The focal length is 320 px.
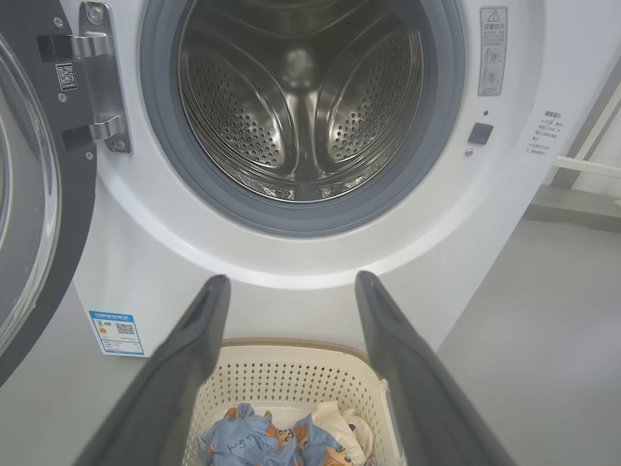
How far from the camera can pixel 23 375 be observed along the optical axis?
495 millimetres

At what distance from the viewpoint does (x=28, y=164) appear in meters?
0.24

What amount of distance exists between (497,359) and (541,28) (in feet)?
2.04

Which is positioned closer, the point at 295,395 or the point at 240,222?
the point at 240,222

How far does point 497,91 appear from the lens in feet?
1.06

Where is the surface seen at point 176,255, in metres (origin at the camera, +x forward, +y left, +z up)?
(0.403, 0.169, -0.029)

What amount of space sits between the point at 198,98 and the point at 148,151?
78 millimetres

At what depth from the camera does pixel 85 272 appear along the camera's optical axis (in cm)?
41.8

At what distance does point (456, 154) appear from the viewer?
14.34 inches

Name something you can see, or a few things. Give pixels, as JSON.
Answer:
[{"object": "steel drum", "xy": [302, 109]}]

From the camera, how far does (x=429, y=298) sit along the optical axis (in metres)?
0.48

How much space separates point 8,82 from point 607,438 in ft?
3.12

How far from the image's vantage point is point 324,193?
0.42 metres

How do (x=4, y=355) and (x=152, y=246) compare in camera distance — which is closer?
(x=4, y=355)

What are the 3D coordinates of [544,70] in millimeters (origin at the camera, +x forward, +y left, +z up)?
(304, -226, 157)

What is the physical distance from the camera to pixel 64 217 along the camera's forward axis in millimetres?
273

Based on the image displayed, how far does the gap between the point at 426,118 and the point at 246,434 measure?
1.395ft

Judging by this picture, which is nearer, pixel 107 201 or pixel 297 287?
pixel 107 201
